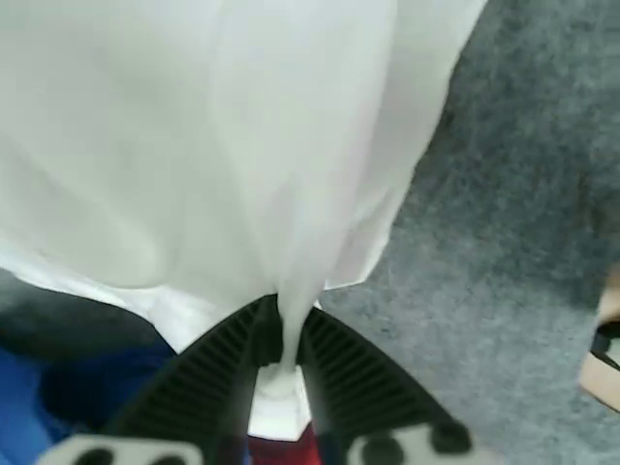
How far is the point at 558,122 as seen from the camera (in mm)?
165

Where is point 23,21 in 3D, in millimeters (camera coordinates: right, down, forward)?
(-84, -62, 128)

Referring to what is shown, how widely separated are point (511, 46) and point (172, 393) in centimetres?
15.1

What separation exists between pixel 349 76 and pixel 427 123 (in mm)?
34

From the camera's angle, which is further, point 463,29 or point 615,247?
point 615,247

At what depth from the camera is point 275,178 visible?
5.84 inches

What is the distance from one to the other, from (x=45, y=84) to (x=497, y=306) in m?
0.19

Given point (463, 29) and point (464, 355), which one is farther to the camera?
point (464, 355)

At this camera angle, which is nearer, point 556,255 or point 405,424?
point 405,424

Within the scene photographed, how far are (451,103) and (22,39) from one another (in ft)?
0.46

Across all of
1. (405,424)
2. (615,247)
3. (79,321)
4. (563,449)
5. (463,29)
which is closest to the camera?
(405,424)

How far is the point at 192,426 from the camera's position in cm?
8.3

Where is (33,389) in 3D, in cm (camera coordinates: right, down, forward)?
(-8.7, 4.9, 13.8)

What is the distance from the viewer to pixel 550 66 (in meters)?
0.16

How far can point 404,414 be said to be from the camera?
0.08m

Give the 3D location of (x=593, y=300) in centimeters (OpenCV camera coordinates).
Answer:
(13.2, 3.1, 20.3)

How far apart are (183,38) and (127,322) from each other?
4.29 inches

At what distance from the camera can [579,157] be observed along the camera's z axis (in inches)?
6.77

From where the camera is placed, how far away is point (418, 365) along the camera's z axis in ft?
0.68

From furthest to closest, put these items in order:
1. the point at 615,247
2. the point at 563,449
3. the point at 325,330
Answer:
the point at 563,449
the point at 615,247
the point at 325,330

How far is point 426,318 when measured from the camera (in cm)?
19.6

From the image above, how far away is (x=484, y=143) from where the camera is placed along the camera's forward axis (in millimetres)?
165

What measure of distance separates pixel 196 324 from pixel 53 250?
0.173 feet
